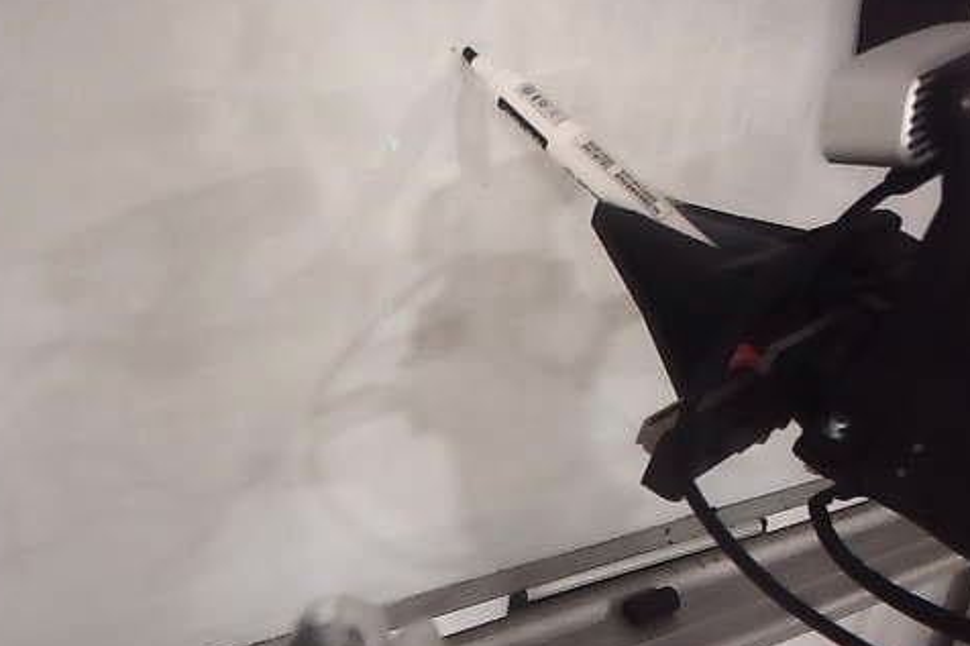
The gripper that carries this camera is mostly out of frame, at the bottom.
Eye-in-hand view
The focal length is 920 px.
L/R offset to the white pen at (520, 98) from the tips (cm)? Right: 5.4 cm
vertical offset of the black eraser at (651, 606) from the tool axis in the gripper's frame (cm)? Down: 24.0 cm
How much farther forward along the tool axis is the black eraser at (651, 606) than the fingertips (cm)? 25.1 cm
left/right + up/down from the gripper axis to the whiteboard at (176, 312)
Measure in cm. Left: 7.9 cm / up: 0.2 cm
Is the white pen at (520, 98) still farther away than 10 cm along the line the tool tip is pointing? Yes
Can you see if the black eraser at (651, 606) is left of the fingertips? No
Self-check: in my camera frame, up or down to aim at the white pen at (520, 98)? Up
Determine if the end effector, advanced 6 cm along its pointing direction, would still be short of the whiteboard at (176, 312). Yes
